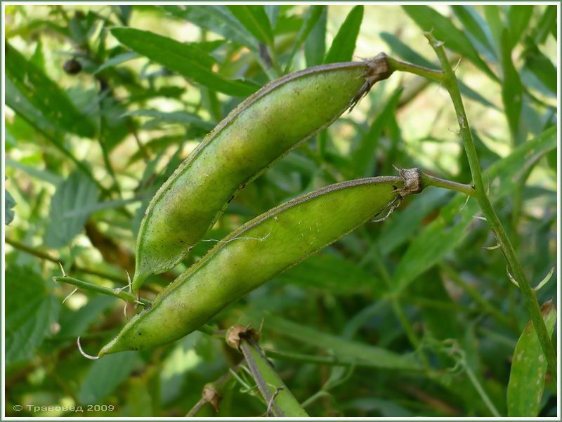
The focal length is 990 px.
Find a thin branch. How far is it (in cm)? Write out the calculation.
Pixel: (489, 210)
Endpoints: (428, 33), (554, 378)
Span in pixels = √((554 - 428)² + (378 - 33)²) = 367 px
Physical span ≈ 4.9 cm
Distance from the camera = focal length × physical span / span in pixels = 990 × 4.9 / 367 = 13.2 cm
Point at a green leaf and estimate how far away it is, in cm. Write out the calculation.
Pixel: (339, 345)
Endpoints: (249, 312), (418, 368)
Span in pixels = √((418 - 249)² + (368 - 312)²) = 178 px
Physical span ≈ 3.3 cm
Distance from the camera = focal length × physical span / span in pixels = 990 × 3.3 / 178 = 18.4 cm
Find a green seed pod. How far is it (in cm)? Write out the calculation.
Pixel: (259, 256)
Endpoints: (99, 354), (416, 172)
Span in pixels = √((416 - 99)² + (354 - 172)²) = 366 px
Physical span ≈ 4.9 cm
Distance from the camera = focal length × physical span / span in pixels = 990 × 4.9 / 366 = 13.3 cm
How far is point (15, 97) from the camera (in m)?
0.185
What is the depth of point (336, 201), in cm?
13.2
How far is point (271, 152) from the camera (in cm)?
13.1
